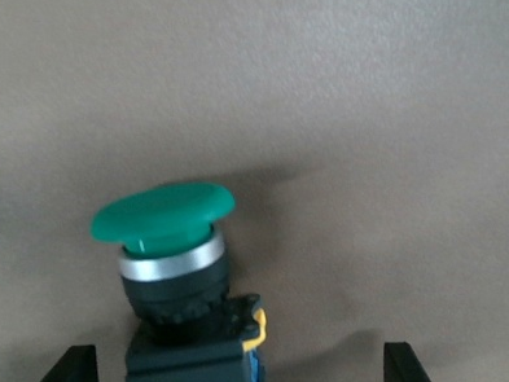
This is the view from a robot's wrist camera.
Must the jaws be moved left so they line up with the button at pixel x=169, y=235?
yes
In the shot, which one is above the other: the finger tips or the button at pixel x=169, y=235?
The button at pixel x=169, y=235 appears above the finger tips in the shot.
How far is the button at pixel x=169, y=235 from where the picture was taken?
Around 13.3 centimetres.
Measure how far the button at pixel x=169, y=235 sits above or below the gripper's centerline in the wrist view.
Jog 4.6 centimetres up.
